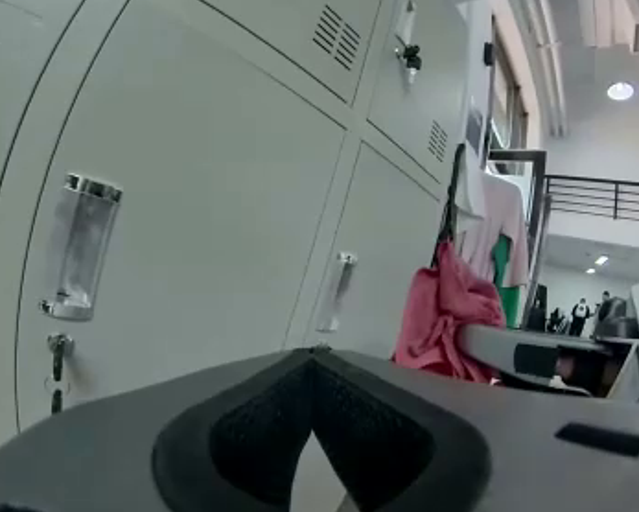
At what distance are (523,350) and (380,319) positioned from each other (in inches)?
11.80

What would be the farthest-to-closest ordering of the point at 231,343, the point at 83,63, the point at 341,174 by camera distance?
1. the point at 341,174
2. the point at 231,343
3. the point at 83,63

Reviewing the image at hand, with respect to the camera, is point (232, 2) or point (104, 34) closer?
point (104, 34)

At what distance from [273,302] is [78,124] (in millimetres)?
243

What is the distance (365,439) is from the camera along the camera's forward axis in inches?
3.22

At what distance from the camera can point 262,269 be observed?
28.0cm

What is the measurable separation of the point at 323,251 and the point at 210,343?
0.530 feet

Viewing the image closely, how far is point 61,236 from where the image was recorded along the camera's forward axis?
0.505ft

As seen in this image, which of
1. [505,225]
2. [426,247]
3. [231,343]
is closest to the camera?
[231,343]

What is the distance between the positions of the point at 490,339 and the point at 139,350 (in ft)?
0.913

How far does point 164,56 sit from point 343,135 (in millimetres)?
212

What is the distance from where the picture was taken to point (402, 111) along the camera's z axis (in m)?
0.385

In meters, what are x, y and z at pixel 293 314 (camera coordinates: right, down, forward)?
(-0.030, 0.068, 0.324)

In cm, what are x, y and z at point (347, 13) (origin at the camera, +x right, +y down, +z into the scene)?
(4.0, -30.4, 27.3)

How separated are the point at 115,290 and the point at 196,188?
0.348 feet

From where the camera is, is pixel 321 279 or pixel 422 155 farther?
pixel 422 155

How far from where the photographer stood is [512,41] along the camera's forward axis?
286.0 centimetres

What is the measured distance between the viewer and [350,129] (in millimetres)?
320

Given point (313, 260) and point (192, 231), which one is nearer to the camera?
point (192, 231)

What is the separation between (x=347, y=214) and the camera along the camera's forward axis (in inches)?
13.68

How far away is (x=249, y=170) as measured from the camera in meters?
0.244

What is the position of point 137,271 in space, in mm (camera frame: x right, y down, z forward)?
(-145, 16, 198)

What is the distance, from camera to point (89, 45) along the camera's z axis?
0.419 feet
